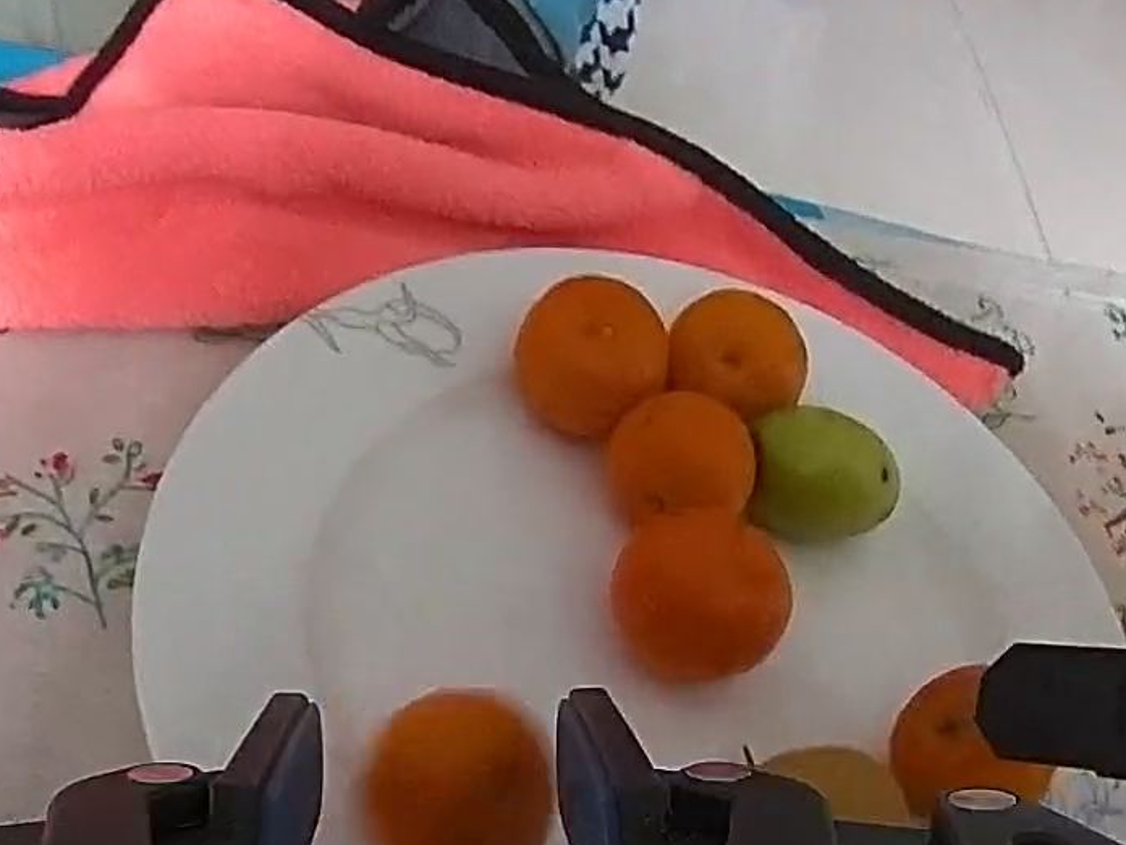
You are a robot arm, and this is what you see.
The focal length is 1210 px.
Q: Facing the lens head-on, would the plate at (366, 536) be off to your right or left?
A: right
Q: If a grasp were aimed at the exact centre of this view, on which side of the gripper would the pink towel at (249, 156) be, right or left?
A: left
